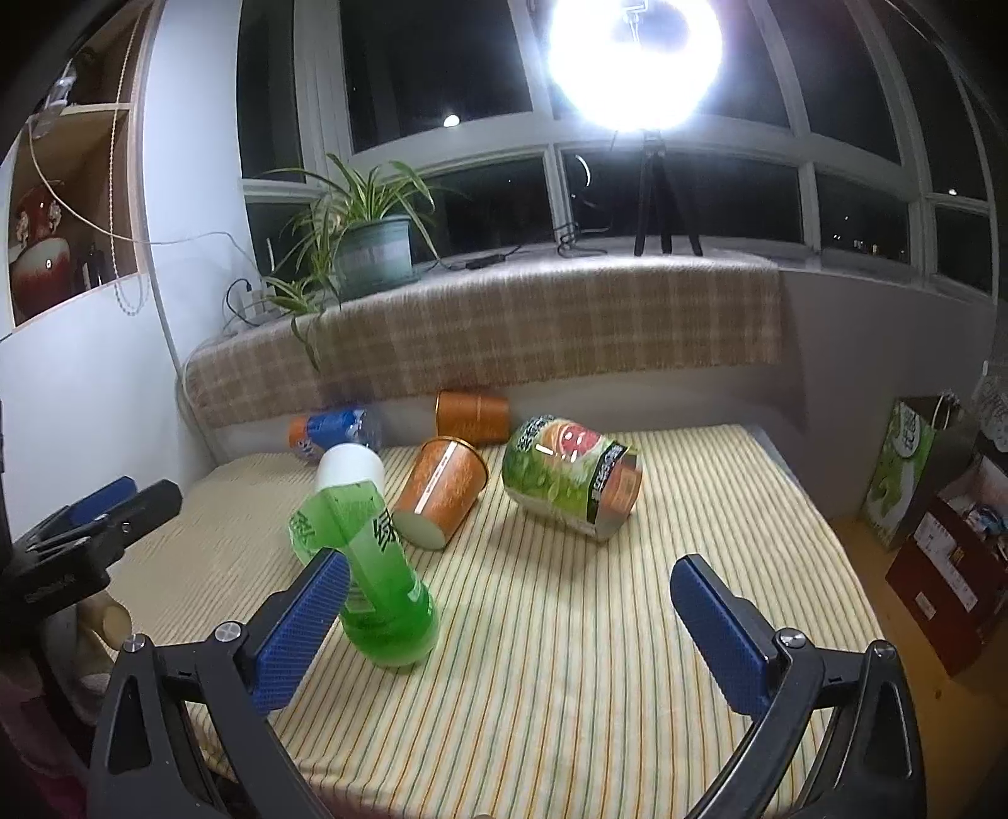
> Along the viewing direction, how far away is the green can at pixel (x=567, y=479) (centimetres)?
28.8 cm
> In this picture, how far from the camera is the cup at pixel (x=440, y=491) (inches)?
12.6 in
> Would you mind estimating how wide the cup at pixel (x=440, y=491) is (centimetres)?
6.2 cm
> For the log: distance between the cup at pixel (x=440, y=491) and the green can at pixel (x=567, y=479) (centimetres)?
10.7 cm
